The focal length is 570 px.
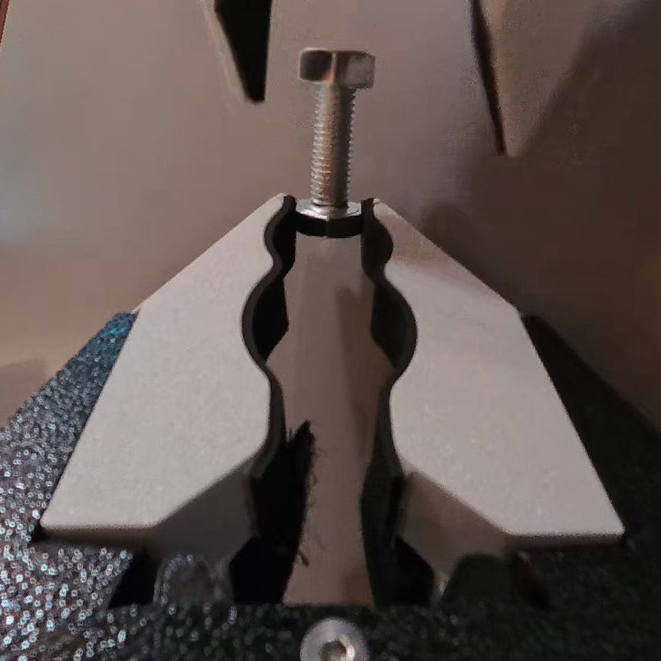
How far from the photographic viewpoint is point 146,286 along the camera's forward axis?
0.222 m

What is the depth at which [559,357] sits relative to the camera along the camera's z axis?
0.089 m

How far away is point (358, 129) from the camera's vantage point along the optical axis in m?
0.159

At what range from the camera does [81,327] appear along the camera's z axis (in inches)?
9.90

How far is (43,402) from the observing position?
0.080 meters

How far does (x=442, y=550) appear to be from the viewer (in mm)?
75

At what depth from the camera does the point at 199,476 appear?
71mm

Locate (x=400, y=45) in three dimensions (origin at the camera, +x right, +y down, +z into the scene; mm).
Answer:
(20, -82, 151)

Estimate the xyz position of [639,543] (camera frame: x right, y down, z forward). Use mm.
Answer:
(34, 23, 66)

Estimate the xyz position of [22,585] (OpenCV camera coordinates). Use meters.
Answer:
(-0.032, 0.025, 0.062)

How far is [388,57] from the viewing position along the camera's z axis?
0.505 feet

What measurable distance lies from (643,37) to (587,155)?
1.04 inches

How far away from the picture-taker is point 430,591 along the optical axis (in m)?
0.135
